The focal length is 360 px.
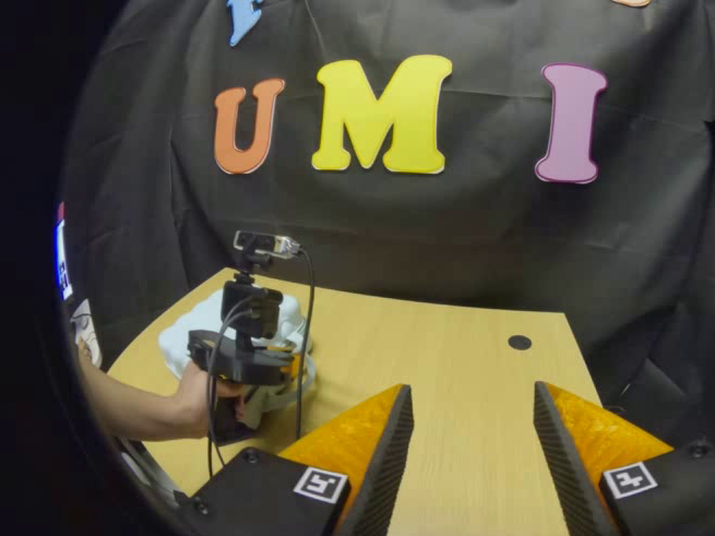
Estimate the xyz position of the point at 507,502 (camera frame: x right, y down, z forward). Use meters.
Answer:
(0.171, 0.366, 0.356)

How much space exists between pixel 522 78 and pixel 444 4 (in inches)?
12.01

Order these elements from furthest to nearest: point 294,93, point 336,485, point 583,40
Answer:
point 294,93 → point 583,40 → point 336,485

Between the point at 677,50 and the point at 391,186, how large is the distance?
0.88 m

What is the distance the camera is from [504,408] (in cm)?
53.9

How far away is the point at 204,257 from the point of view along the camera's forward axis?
1074 millimetres

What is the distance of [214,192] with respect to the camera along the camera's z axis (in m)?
0.98

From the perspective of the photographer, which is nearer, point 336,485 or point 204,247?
point 336,485

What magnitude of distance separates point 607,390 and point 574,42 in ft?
3.78

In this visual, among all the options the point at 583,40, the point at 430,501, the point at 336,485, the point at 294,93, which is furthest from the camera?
the point at 294,93

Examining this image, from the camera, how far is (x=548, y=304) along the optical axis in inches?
32.19

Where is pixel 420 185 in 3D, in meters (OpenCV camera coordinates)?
(0.142, -0.222, 0.812)

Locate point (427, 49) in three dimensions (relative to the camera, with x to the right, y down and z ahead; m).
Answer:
(0.122, -0.587, 0.697)

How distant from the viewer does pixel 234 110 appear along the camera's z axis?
889 millimetres

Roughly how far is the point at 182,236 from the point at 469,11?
1058 millimetres

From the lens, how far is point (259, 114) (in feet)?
2.92

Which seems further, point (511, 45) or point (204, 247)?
point (204, 247)

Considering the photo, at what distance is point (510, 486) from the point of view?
383mm

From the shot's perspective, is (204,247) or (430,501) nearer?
(430,501)

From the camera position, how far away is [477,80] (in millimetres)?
684

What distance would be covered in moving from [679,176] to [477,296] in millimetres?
652

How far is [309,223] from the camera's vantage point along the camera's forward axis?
37.82 inches

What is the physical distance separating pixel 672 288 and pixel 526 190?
53.3cm
